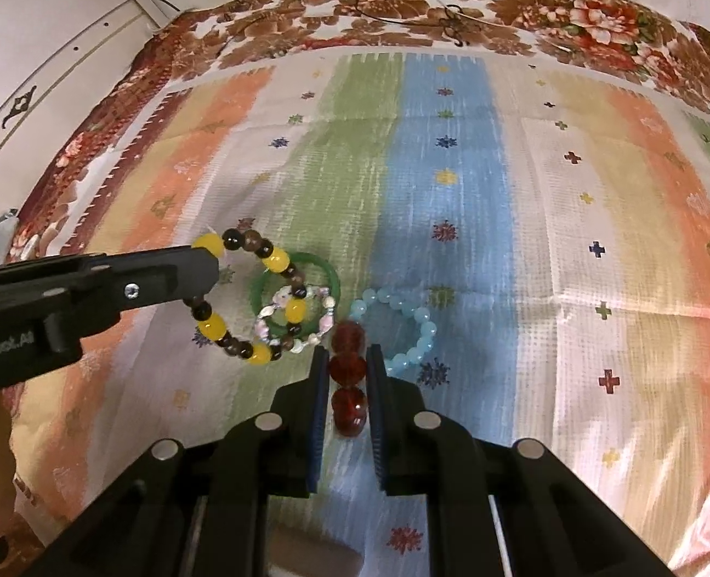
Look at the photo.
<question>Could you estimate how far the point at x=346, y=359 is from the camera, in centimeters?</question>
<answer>Somewhere near 12.4 centimeters.</answer>
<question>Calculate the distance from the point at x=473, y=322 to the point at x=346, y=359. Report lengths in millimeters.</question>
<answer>Roughly 144 millimeters in a straight line.</answer>
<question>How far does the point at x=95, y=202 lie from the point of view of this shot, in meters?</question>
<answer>0.412 meters from the camera.</answer>
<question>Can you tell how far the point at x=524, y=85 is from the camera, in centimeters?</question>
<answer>About 36.4 centimeters.</answer>
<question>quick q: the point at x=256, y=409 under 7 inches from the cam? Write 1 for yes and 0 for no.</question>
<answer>0</answer>
